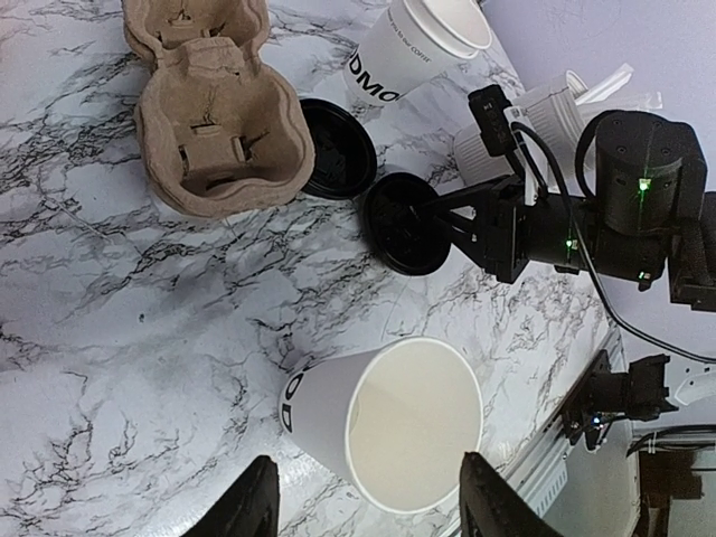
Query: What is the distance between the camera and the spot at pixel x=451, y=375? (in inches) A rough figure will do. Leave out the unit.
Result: 8
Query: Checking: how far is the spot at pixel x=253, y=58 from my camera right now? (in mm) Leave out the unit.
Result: 220
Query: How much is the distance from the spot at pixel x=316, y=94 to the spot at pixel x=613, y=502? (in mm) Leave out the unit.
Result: 847
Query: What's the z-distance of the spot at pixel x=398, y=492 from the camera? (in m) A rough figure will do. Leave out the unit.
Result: 0.17
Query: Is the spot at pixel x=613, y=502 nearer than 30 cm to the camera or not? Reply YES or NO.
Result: NO
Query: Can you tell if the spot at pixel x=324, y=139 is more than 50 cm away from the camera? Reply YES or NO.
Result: NO
